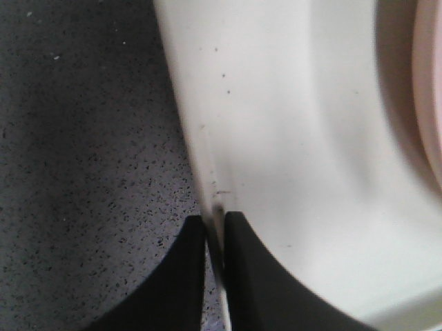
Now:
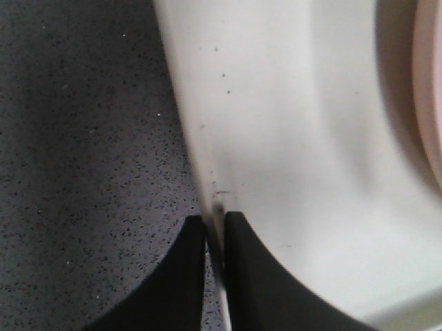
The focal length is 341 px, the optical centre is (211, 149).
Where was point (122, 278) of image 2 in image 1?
[89, 203]
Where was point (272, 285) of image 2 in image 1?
on the gripper
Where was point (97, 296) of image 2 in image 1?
[64, 219]
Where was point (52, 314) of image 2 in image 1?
[19, 235]
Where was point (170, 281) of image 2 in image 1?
on the gripper
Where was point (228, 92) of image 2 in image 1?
moved
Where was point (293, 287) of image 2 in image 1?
on the gripper
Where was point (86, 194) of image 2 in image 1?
[52, 120]
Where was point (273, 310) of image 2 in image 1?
on the gripper
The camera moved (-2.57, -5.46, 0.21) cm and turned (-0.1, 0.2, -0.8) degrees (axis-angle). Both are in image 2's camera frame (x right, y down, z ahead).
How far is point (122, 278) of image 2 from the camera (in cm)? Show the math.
In image 1: (89, 203)
Lens distortion: small
With the camera's turn undone = (89, 203) rotated by (0.1, -0.2, 0.8) degrees = (87, 201)
Shift in y = 201 - 278 = -77 px
Pixels from centre = 201 - 149 = 52 px
Depth = (focal length × move down - pixels from centre × move ahead) / shift = (341 × (-5.46) - 52 × 0.21) / (-77) = (-1861.86 - 10.92) / (-77) = -1872.78 / (-77) = 24.3 cm
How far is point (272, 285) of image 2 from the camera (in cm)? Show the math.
In image 1: it moves with the camera, so can't triangulate
Estimated depth ≈ 7.5 cm
